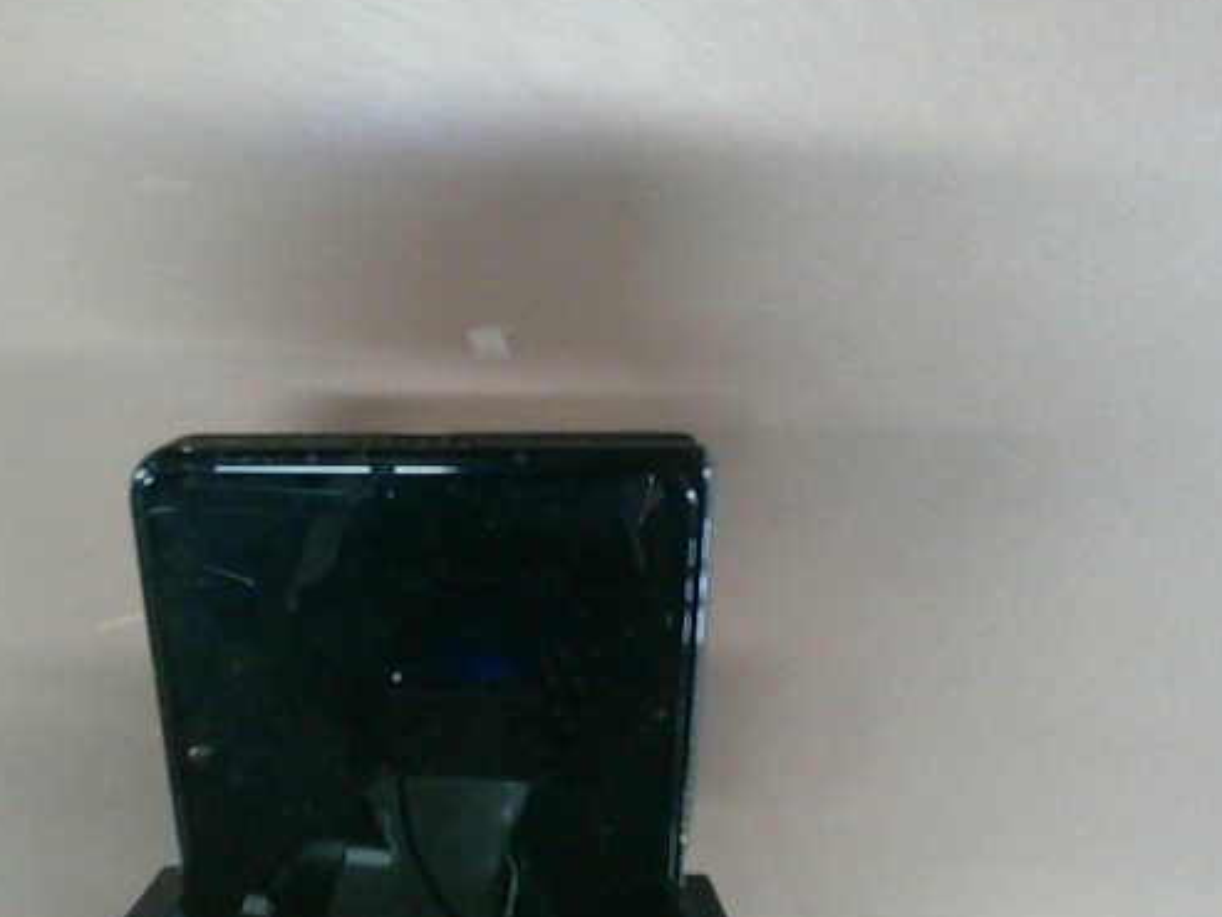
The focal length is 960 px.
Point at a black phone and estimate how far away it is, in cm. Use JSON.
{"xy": [427, 643], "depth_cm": 11.9}
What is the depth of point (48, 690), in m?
0.193
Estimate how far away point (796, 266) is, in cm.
15.6
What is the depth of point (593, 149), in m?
0.150
